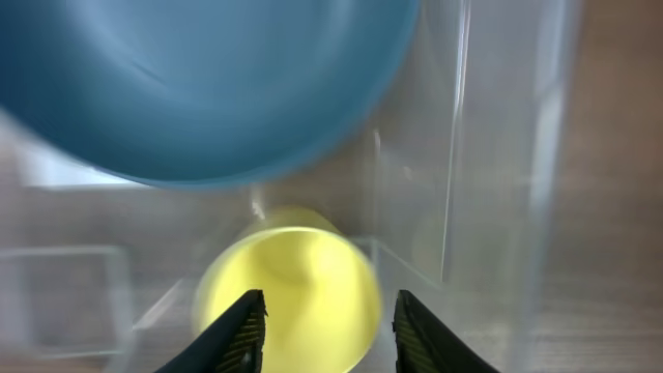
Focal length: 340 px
the light blue bowl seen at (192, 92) up/down offset (gripper frame) = Up 4 cm.
approach-axis distance from the gripper tips to the light blue bowl = 12 cm.
